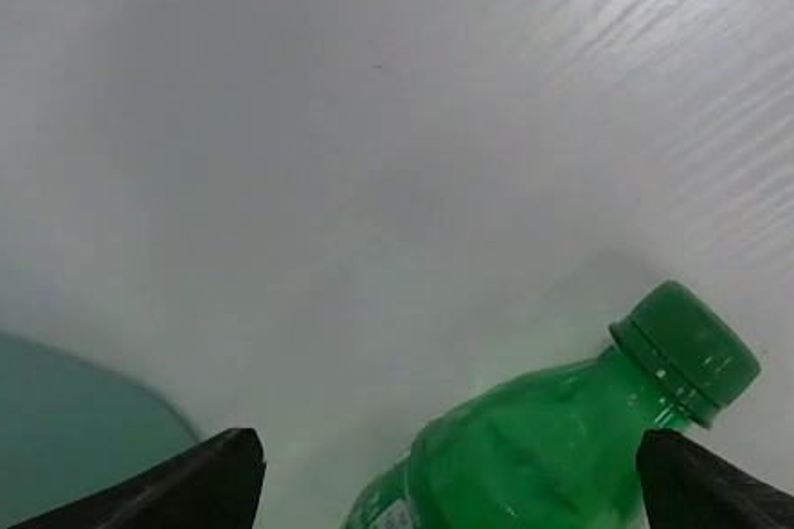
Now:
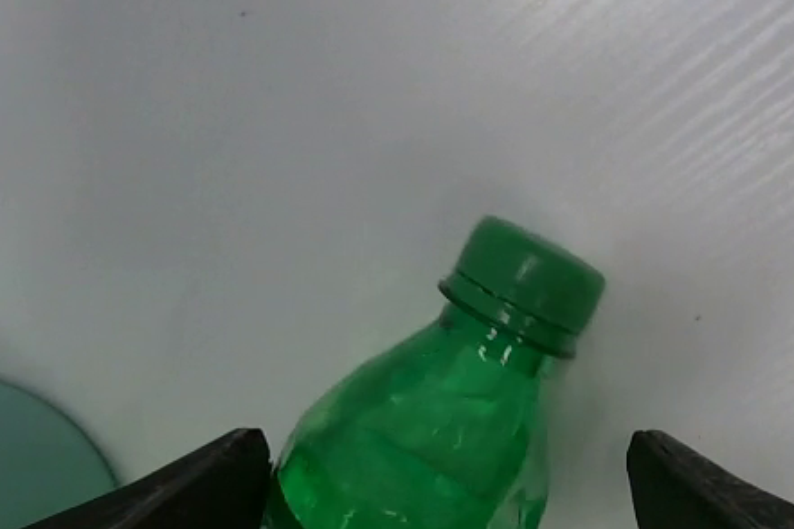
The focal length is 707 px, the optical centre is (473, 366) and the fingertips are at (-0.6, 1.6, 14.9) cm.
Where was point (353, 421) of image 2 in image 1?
[500, 429]
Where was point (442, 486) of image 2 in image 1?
[566, 507]
